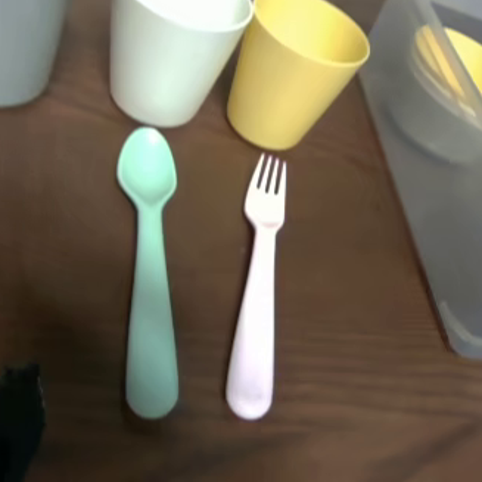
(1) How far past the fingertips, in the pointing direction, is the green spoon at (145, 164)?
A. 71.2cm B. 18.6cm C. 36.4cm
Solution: B
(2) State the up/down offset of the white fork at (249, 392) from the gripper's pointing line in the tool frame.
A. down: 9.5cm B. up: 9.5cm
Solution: A
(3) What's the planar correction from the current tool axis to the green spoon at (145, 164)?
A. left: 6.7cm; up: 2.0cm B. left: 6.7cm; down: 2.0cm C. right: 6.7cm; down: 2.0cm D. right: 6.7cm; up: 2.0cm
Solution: B
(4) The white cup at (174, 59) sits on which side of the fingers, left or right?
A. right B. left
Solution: B
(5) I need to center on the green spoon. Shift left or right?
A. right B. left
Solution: B
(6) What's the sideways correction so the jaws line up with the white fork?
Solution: Left: 0.6cm
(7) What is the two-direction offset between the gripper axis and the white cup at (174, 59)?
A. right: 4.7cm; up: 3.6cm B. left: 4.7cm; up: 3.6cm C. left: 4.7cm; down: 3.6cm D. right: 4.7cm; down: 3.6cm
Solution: B
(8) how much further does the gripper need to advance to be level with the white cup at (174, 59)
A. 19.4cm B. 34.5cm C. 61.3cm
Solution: A
